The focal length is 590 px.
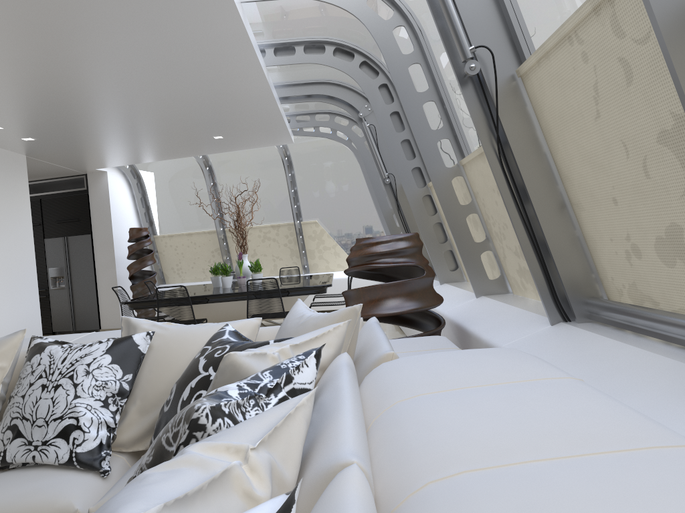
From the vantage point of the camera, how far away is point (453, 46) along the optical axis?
9.25ft

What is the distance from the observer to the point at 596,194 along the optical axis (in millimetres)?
2429

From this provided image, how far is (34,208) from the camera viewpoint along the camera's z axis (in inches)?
436

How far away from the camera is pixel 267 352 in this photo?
1582 mm

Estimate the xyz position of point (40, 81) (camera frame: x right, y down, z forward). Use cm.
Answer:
(-273, -158, 536)

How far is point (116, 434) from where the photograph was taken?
2.25 m

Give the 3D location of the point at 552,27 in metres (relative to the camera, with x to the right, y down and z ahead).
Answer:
(0.85, -0.93, 2.39)

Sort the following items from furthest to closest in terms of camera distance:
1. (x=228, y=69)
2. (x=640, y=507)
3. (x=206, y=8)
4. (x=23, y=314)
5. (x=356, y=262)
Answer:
(x=23, y=314) → (x=228, y=69) → (x=206, y=8) → (x=356, y=262) → (x=640, y=507)

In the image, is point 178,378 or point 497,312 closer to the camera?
point 178,378

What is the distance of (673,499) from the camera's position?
0.69 m

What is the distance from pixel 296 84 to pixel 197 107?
1.30 meters

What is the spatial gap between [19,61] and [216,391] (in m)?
4.66

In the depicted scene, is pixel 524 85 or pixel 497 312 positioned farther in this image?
pixel 497 312

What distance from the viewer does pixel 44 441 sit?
2.09 metres

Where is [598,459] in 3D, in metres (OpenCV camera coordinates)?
(0.36, 0.29, 0.85)

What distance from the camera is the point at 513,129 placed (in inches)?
108

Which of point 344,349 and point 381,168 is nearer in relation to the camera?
point 344,349

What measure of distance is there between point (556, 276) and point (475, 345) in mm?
712

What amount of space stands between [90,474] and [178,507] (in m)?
1.55

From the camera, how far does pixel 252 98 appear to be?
655 centimetres

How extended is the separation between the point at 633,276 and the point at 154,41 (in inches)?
152

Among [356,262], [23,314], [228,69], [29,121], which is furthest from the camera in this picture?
[23,314]

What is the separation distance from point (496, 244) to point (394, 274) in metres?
0.82
